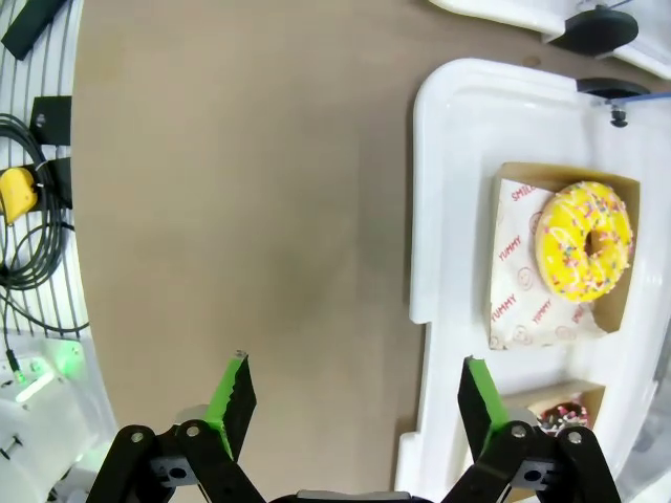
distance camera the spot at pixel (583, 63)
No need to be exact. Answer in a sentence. Seen from the camera, the spot at pixel (583, 63) lies at a depth of 24 cm.
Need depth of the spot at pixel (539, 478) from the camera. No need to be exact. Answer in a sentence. The spot at pixel (539, 478) appears at a camera distance of 9 cm.
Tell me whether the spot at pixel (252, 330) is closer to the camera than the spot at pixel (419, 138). No
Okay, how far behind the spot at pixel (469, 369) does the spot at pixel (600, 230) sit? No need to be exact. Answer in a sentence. The range offset of the spot at pixel (600, 230) beyond the spot at pixel (469, 369) is 11 cm.
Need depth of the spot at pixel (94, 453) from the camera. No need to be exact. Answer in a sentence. From the viewpoint of this photo, the spot at pixel (94, 453) is 44 cm away.
